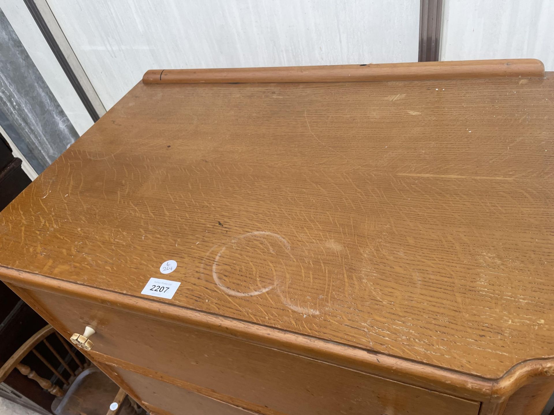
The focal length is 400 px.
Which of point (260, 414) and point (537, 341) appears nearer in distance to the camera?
point (537, 341)

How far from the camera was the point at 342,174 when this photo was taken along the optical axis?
1.89ft

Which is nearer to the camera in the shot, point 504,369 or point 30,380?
point 504,369

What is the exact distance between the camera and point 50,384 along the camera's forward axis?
3.48 ft

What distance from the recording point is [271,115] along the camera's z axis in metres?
0.73

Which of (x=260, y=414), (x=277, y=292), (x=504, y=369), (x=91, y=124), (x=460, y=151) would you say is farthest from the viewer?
(x=91, y=124)

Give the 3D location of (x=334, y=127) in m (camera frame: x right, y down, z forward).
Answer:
(0.10, -0.13, 0.66)

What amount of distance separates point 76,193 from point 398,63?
597 mm

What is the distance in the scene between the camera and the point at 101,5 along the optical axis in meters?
1.09

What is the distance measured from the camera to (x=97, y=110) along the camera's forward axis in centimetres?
138

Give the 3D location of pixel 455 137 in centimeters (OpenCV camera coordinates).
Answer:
(26, -10, 59)

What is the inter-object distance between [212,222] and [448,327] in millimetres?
319

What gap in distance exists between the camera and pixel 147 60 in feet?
3.83

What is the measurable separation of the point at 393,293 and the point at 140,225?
0.36 metres

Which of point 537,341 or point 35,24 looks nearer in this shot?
point 537,341

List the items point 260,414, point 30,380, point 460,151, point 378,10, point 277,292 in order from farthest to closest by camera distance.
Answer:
1. point 30,380
2. point 378,10
3. point 260,414
4. point 460,151
5. point 277,292

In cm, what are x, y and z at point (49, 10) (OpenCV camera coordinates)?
(-66, -57, 116)

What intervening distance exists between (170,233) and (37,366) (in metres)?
0.81

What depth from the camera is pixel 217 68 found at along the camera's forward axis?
1.02 meters

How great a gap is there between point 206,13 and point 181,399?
89 cm

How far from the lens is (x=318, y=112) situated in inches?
27.7

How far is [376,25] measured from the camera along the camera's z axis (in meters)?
0.87

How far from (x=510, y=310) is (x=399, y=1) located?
26.7 inches
